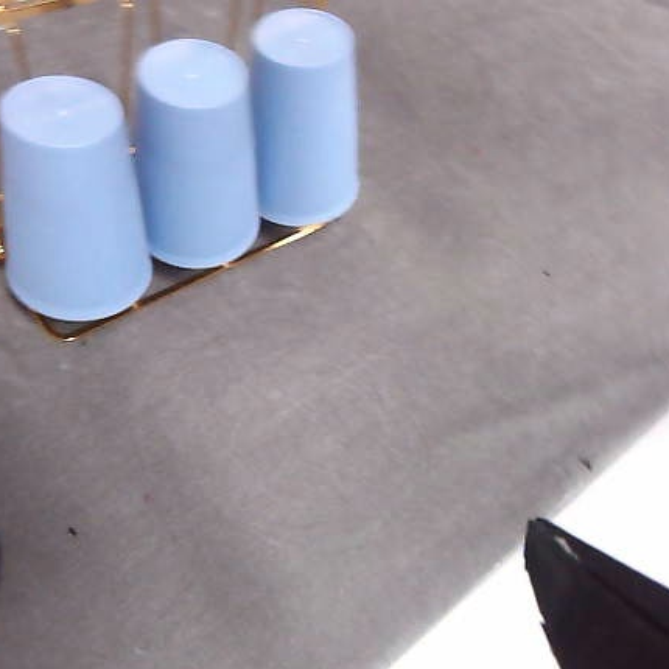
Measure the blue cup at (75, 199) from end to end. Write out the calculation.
Real size ≈ 12.7 cm
Endpoints: (70, 77), (80, 319)
Size in the image = √((80 - 70)² + (319 - 77)²) = 242 px
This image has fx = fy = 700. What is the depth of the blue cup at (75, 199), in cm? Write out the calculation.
Distance from the camera = focal length · real size / size in the image = 700 · 12.7 / 242 = 36.7 cm
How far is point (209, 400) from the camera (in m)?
0.439
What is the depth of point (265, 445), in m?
0.429
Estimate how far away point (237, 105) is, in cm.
37.4
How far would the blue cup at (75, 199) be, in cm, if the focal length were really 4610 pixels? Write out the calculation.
Distance from the camera = focal length · real size / size in the image = 4610 · 12.7 / 242 = 241.9 cm
